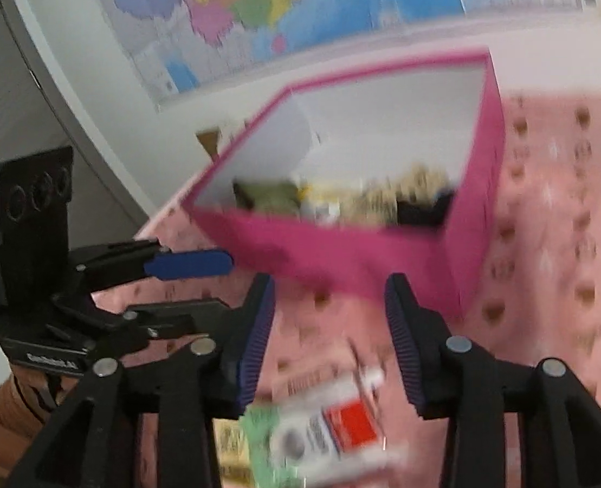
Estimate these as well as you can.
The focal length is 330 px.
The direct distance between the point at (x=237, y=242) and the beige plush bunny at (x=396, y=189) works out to 16.0 centimetres.
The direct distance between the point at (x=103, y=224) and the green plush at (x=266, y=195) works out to 117.6 centimetres.
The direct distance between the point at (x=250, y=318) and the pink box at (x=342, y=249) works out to 13.1 centimetres.
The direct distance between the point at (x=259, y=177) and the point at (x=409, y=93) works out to 21.1 centimetres.
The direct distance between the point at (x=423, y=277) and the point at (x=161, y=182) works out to 104.0 centimetres.
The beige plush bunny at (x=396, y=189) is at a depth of 28.9 centimetres.
